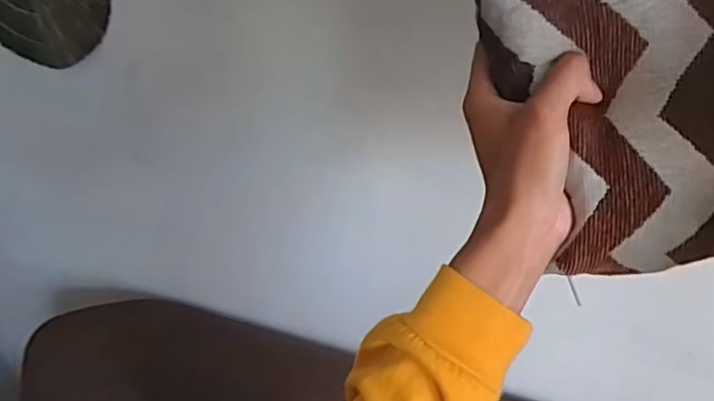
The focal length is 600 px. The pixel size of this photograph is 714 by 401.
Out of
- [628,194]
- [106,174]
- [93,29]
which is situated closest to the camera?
[628,194]

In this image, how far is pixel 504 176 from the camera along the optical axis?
1.076 feet

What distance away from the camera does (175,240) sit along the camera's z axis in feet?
5.43

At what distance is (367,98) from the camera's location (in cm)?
128.7

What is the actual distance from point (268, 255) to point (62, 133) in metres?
0.59

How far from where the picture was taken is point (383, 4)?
3.508ft

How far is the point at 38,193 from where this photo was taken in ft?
4.40

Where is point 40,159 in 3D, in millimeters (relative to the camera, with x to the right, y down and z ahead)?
(-580, -84, 1298)

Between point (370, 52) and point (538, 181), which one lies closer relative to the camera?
point (538, 181)

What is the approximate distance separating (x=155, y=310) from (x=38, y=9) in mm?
555

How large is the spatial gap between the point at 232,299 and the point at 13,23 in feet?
3.24

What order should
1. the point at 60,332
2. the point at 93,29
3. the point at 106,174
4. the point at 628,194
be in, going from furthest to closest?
the point at 106,174, the point at 60,332, the point at 93,29, the point at 628,194

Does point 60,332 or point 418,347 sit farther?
point 60,332

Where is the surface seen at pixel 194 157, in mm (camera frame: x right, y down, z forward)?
(-362, -104, 1516)

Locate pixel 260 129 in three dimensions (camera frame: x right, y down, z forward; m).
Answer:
(-0.212, -0.172, 1.498)

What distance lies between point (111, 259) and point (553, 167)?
1441 millimetres

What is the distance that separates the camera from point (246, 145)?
1515 mm

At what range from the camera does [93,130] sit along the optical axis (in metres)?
1.34

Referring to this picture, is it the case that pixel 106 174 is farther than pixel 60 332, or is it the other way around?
pixel 106 174

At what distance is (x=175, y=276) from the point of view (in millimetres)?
1763

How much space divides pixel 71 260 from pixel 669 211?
1454 mm

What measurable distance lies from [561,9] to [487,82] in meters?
0.07

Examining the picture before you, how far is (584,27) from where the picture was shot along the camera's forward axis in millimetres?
305
